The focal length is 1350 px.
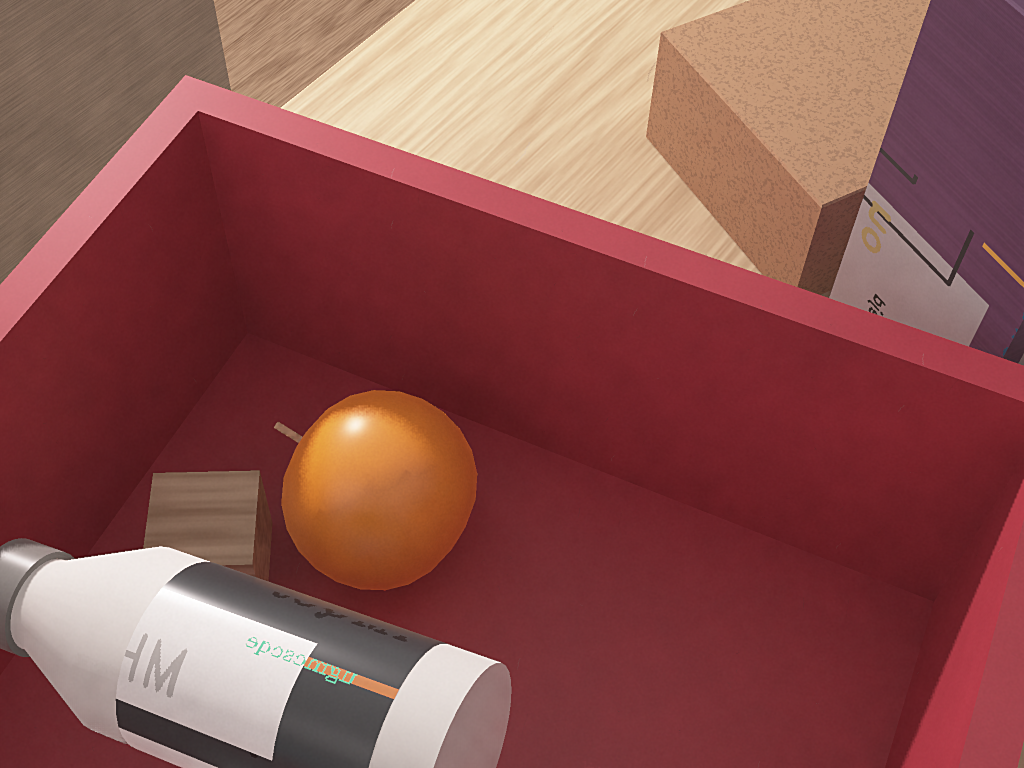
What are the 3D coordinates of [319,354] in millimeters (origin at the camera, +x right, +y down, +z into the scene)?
(-74, -11, 517)

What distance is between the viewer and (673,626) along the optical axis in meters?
0.46

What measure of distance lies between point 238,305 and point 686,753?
0.762ft

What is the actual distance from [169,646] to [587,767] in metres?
0.16

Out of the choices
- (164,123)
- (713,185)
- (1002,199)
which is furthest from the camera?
(713,185)

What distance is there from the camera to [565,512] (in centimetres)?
48.4

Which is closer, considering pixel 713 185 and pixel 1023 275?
pixel 1023 275

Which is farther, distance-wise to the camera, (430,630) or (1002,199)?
(430,630)

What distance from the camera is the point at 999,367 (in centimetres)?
38.0

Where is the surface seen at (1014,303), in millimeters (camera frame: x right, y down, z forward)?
(142, -23, 381)

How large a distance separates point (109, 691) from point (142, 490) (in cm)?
16.1

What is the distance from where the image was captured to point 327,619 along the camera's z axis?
1.091 ft

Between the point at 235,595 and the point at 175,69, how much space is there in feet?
2.65

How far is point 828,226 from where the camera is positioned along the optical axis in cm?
50.9

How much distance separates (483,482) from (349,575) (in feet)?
0.25

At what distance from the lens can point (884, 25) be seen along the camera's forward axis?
55.6cm

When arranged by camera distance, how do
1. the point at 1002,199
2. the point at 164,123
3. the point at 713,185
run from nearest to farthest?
the point at 1002,199 < the point at 164,123 < the point at 713,185

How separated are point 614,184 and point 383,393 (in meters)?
0.19

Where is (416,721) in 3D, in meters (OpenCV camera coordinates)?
(-0.022, 0.077, 0.308)

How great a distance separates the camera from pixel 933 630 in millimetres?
441

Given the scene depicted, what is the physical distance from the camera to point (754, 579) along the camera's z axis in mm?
471

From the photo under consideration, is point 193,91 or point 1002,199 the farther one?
point 193,91

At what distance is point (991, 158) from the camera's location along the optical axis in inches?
14.38
